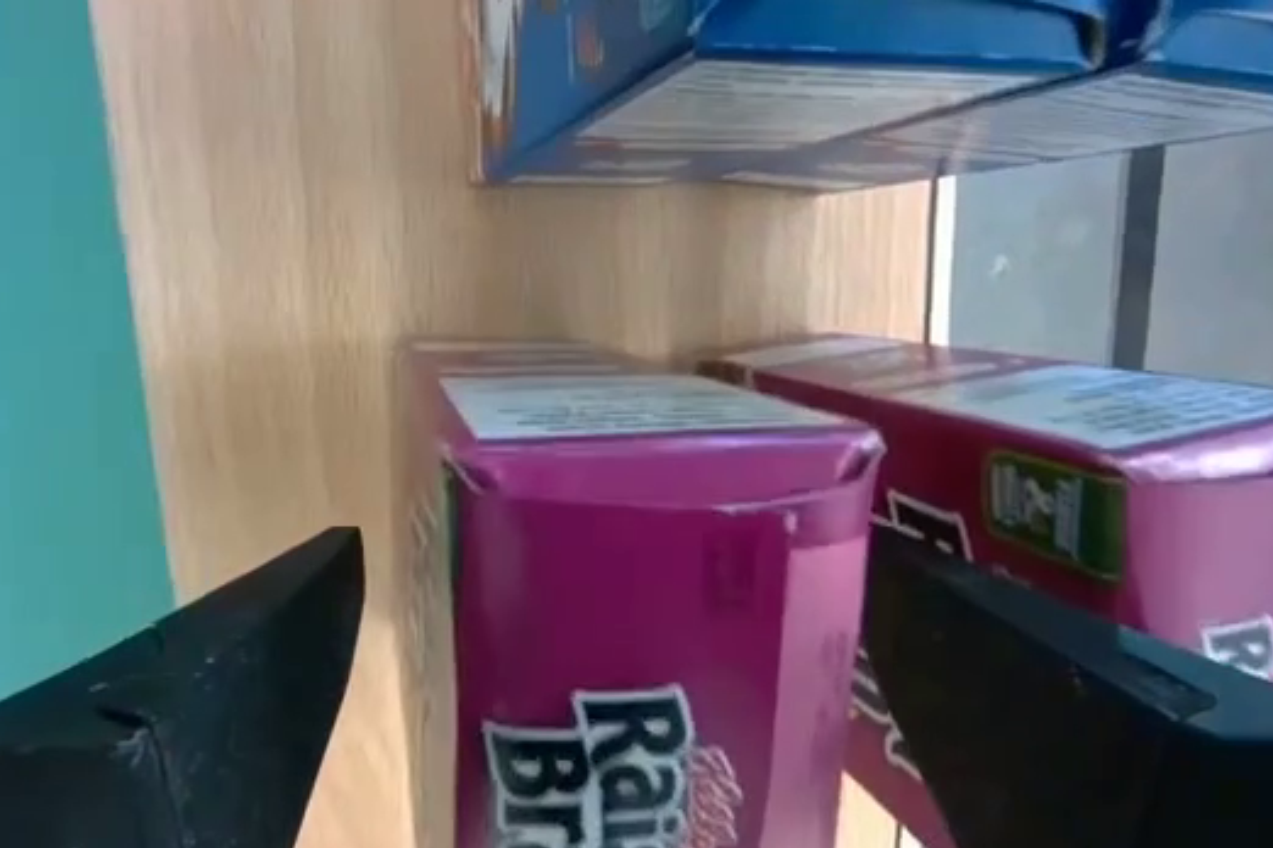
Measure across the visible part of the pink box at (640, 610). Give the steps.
True size: about 4.2 cm
Edges: (454, 610), (862, 610)
Apparent size = 862 - 454 = 408 px
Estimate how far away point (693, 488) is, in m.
0.073
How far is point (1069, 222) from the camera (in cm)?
128.0
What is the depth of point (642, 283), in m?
0.194
